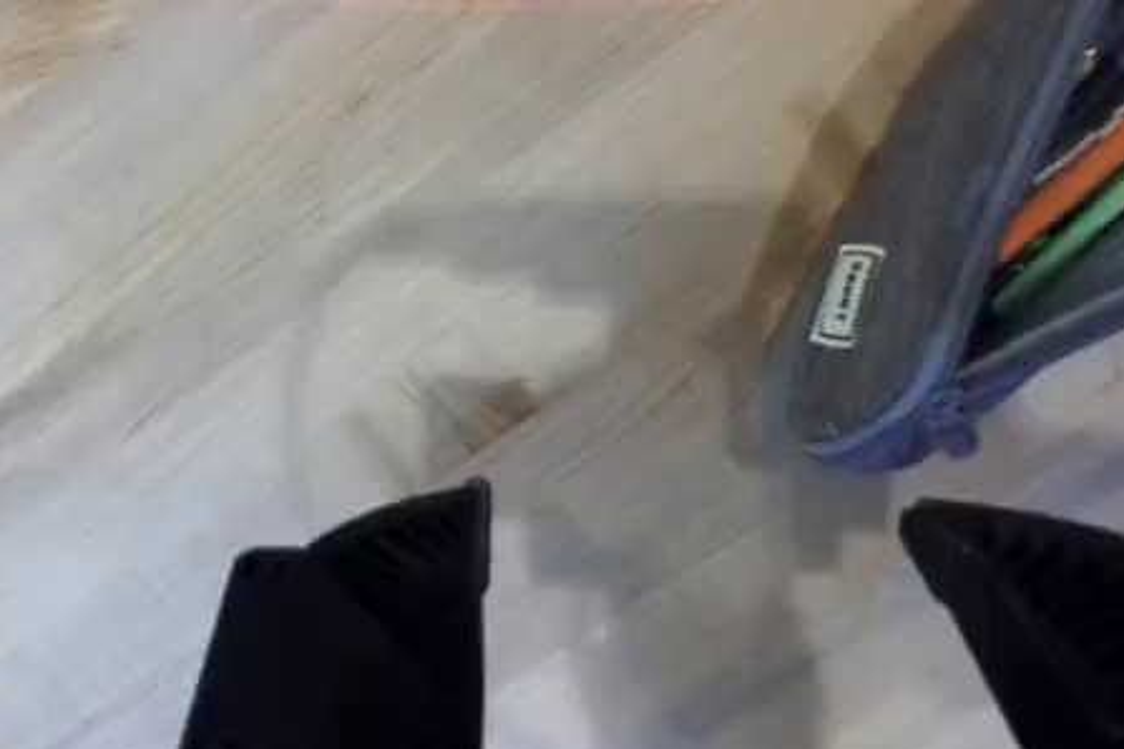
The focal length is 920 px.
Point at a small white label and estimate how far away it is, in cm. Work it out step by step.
Pixel: (851, 292)
Endpoints: (827, 348), (863, 244)
Apparent size = √((863 - 827)² + (348 - 244)²) = 110 px
Actual size ≈ 3.9 cm
Distance = focal length × actual size / apparent size = 920 × 3.9 / 110 = 32.6 cm
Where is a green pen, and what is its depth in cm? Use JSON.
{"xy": [1110, 212], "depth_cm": 33.5}
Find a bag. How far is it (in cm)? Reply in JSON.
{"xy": [929, 240], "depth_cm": 31.0}
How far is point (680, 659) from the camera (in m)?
0.40
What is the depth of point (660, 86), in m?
0.37
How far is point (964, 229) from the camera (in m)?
0.30
